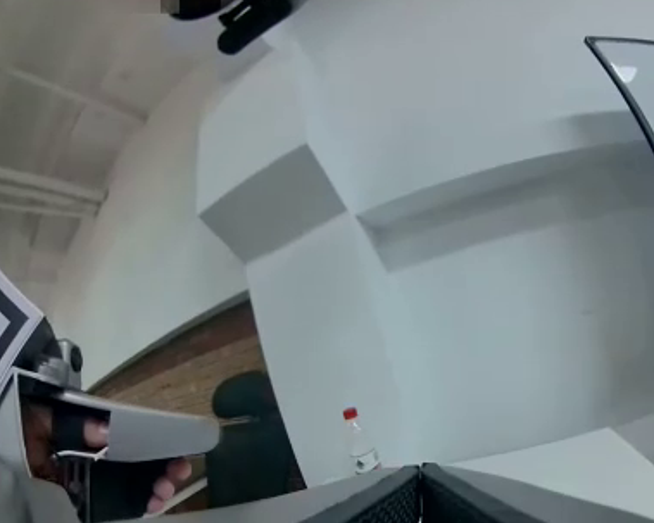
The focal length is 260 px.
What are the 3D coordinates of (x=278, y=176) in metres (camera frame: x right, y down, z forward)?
(-0.123, -0.210, 0.692)

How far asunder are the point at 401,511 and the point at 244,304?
109.1 cm

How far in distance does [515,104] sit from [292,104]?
57.6 centimetres

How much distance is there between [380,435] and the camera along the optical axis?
0.55 meters

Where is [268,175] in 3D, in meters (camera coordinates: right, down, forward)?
(-0.149, -0.215, 0.694)

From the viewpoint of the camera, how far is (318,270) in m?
0.72

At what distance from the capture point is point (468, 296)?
0.66 m

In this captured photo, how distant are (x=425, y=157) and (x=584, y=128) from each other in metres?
0.44

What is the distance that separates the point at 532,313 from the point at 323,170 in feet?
2.19

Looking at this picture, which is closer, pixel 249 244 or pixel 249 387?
pixel 249 244

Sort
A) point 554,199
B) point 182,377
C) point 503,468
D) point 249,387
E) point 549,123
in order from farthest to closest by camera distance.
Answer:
point 182,377
point 249,387
point 554,199
point 549,123
point 503,468

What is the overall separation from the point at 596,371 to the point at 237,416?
50.75 inches

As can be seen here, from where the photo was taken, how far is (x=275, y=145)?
0.68 metres

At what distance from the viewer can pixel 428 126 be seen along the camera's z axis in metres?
0.68

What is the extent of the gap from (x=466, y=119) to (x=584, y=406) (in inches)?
34.82

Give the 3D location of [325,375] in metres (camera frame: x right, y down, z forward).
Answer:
(-0.016, 0.297, 0.663)

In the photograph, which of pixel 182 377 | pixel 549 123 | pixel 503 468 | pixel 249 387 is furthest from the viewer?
pixel 182 377

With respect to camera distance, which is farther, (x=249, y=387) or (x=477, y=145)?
(x=249, y=387)

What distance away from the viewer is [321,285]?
0.71 m

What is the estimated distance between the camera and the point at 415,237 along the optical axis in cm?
77.8

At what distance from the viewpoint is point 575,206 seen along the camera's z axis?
0.55 meters

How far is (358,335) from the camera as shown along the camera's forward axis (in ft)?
2.08

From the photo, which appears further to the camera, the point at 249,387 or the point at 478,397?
the point at 249,387
